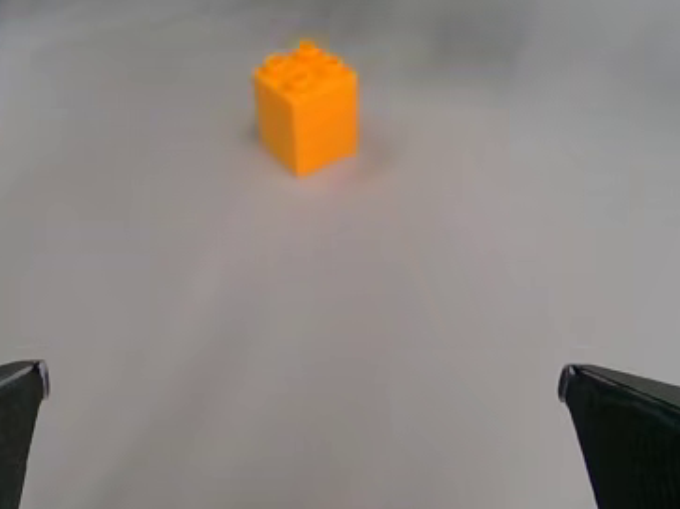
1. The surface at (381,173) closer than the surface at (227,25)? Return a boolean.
true
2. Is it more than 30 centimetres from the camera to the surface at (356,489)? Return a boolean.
false
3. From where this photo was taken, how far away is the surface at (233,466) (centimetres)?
20.8 centimetres
